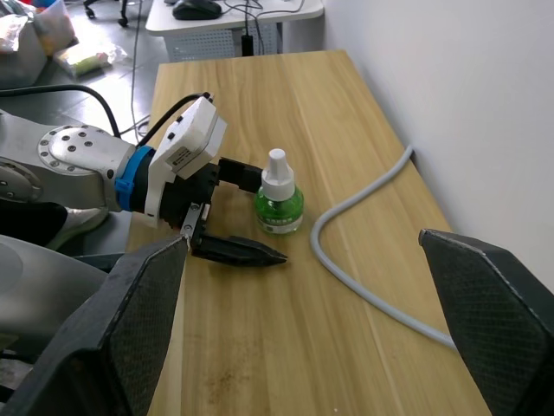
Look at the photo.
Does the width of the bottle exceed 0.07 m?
no

